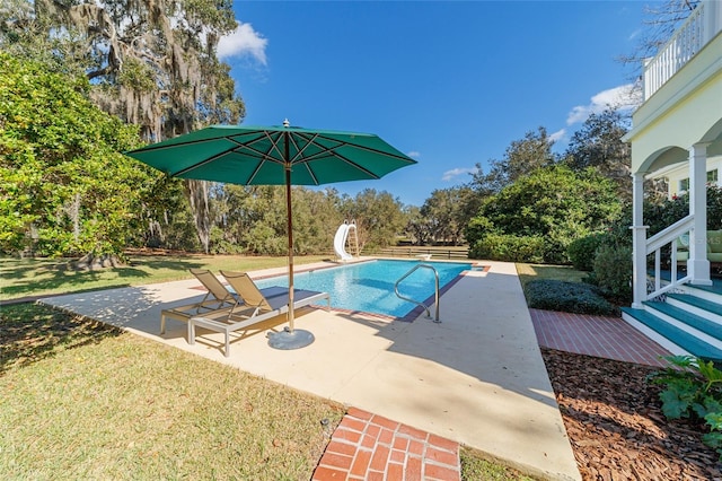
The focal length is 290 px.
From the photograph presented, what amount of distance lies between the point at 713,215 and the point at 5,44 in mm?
22472

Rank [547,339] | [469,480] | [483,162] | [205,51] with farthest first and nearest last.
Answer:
[483,162] > [205,51] > [547,339] > [469,480]

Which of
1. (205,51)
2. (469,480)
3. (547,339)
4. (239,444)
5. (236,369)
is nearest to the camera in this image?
(469,480)

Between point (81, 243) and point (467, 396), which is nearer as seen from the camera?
point (467, 396)

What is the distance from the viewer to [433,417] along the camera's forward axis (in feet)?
7.97

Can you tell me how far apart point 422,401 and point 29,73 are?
6.31 m

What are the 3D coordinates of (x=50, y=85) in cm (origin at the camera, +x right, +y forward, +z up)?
(-460, 425, 229)

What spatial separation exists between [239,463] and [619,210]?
718 inches

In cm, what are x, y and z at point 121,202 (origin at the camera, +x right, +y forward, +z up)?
(-360, 432, 57)

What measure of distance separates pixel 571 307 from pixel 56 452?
23.9 ft

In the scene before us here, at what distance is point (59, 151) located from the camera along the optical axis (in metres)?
3.48

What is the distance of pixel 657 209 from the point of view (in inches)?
290

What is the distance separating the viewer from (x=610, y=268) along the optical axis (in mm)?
6062

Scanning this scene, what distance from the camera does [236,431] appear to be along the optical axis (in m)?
2.31

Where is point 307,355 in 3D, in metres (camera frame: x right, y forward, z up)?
(-0.68, 3.67, -1.46)

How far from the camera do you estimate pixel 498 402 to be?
2645 mm

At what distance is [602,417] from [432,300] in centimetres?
422

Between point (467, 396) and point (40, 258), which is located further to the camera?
point (40, 258)

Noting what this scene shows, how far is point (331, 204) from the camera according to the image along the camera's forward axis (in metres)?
28.2

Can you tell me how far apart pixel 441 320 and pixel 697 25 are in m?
5.78

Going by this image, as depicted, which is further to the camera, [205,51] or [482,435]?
[205,51]

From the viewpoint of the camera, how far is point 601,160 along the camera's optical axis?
72.8 ft

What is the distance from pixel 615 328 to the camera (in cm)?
474
